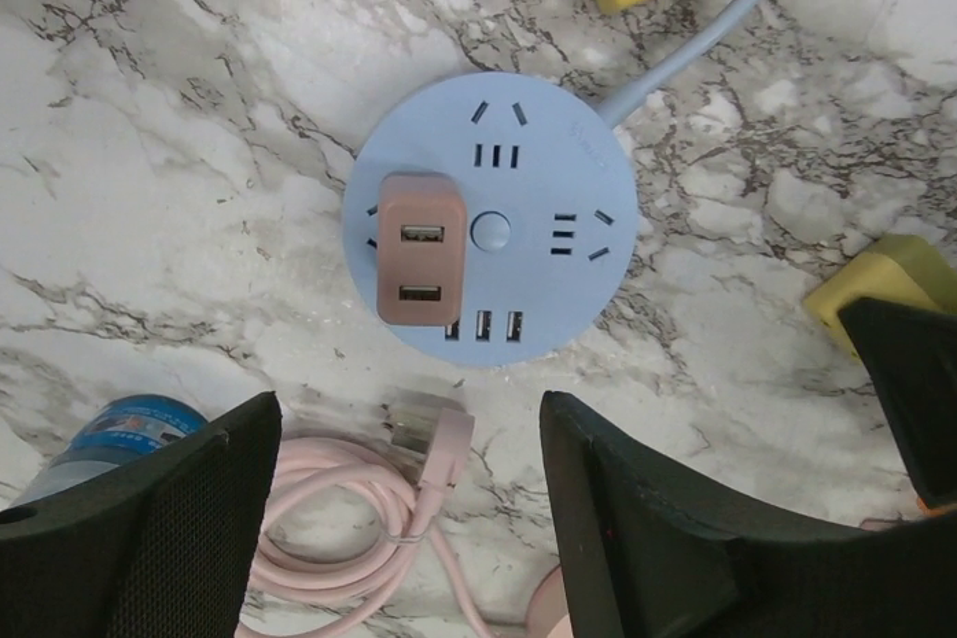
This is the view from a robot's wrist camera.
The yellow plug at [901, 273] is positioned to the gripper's right.
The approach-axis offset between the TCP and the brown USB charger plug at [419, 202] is 5.3 centimetres.
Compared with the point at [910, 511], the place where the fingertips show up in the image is higher.
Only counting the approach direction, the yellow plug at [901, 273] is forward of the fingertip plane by 8.0 centimetres.
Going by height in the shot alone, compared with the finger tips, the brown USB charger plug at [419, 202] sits higher.
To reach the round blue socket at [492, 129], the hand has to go right.
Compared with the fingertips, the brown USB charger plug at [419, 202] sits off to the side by 0.2 centimetres right.
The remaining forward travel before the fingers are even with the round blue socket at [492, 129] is 10.1 centimetres.
